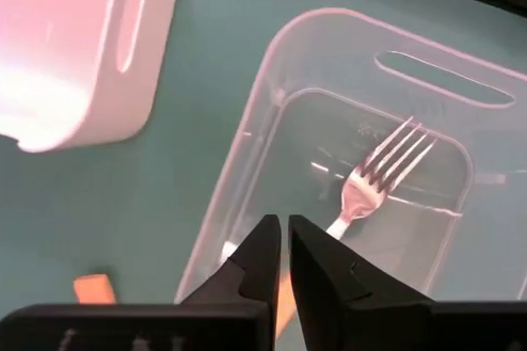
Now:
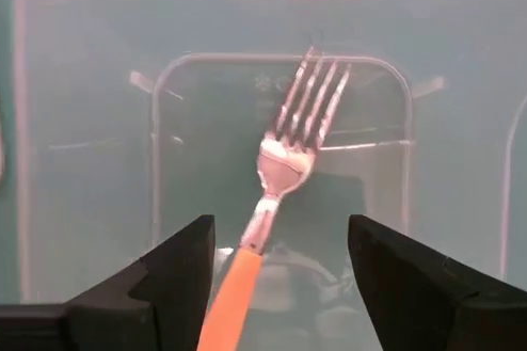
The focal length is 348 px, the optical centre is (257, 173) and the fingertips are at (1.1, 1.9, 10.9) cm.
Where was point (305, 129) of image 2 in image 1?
[384, 176]
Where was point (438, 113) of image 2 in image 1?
[489, 201]
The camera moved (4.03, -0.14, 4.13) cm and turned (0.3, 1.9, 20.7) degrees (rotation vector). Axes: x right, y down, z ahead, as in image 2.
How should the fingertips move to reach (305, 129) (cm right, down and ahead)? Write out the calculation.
Same point in image 1: (384, 176)
Lens distortion: small
With the camera's turn undone = (384, 176) rotated by (-0.3, -1.9, -20.7) degrees = (365, 135)
Parallax in x = 365 - 305 = 60 px
Pixels from centre = 365 - 257 = 108 px
Depth = (focal length * move right - pixels from centre * move ahead) / parallax = (348 * 4.03 - 108 * 4.13) / 60 = (1402.44 - 446.04) / 60 = 956.4 / 60 = 15.9 cm
Right of the camera = (x - centre x) * depth / focal length = (305 - 257) * 15.9 / 348 = 2.2 cm
Down from the camera = (y - centre y) * depth / focal length = (129 - 173) * 15.9 / 348 = -2.0 cm
Offset = (right, down, depth) - fingertips = (2.2, -2.0, 15.9) - (1.1, 1.9, 10.9) = (1.1, -3.9, 5.0) cm
Between the fingers? no
